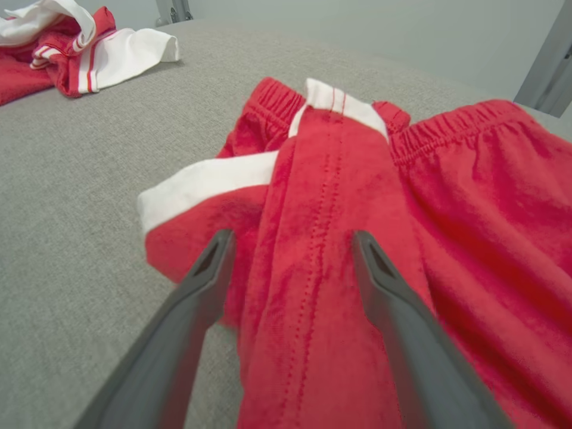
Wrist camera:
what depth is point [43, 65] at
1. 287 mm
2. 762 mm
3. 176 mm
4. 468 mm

1.

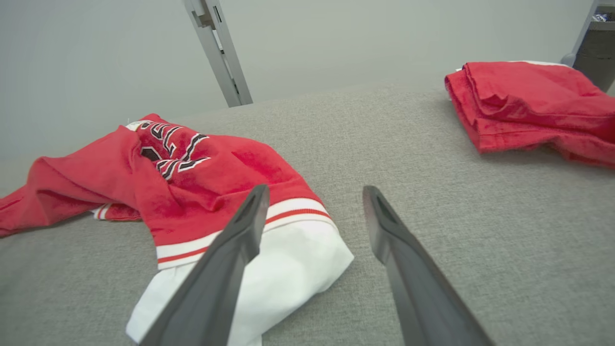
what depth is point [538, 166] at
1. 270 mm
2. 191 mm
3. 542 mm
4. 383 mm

2.

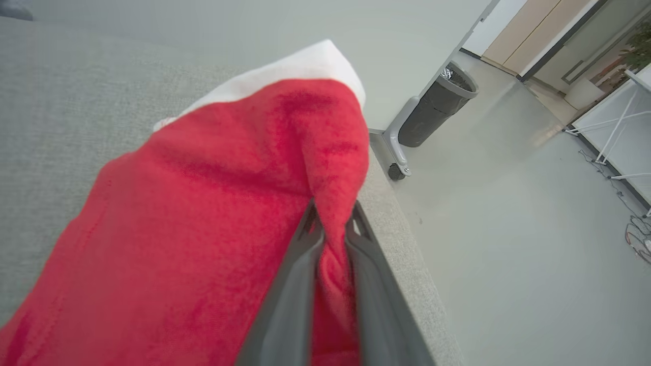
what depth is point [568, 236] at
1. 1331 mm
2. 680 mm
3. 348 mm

1.

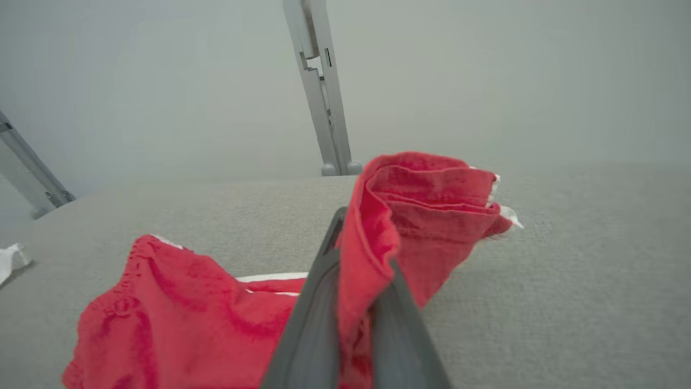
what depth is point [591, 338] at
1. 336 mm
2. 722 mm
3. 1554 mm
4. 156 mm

4.

